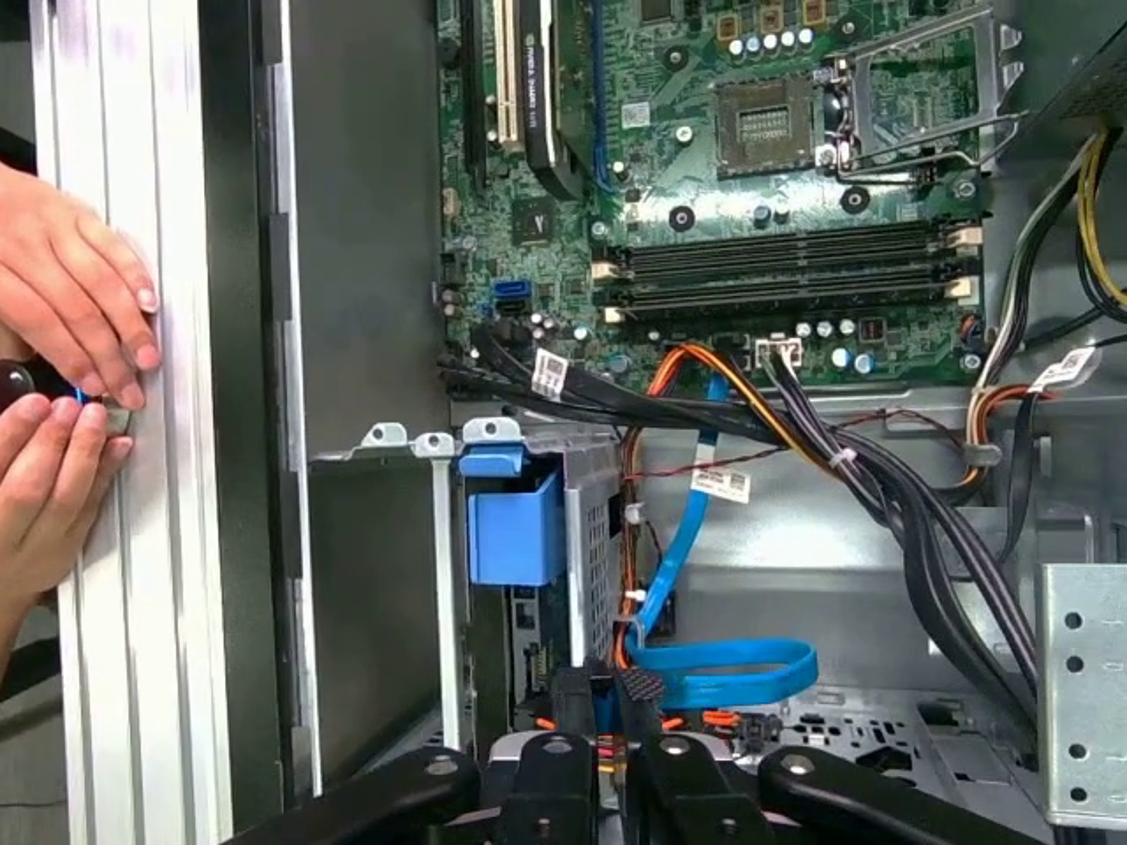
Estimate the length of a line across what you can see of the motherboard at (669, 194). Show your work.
True span ~ 25.0 cm
Opposite edges: (442, 194), (988, 194)
Span in pixels = 988 - 442 = 546 px
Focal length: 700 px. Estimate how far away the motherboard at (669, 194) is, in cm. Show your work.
Depth = focal length * true span / span in pixels = 700 * 25.0 / 546 = 32.1 cm
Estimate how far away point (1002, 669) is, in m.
0.195
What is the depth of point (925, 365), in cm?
29.8
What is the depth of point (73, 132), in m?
0.446
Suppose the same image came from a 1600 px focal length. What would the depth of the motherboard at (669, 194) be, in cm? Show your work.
Depth = focal length * true span / span in pixels = 1600 * 25.0 / 546 = 73.3 cm
